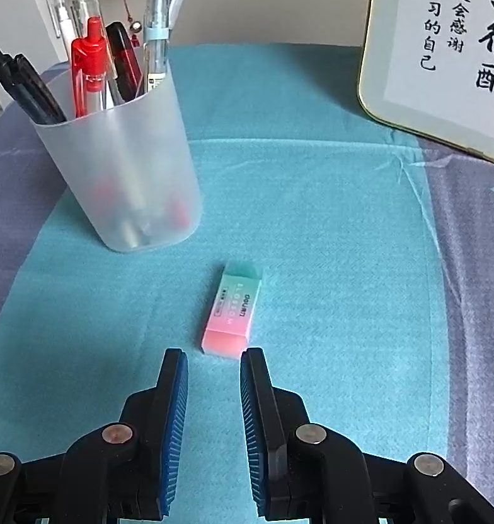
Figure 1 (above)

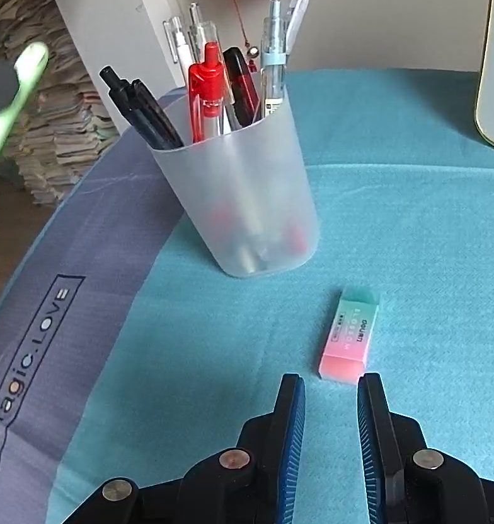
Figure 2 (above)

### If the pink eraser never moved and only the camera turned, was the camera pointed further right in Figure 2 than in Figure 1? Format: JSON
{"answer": "no"}

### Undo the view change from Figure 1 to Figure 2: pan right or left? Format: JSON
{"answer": "right"}

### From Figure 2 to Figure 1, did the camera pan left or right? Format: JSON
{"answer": "right"}

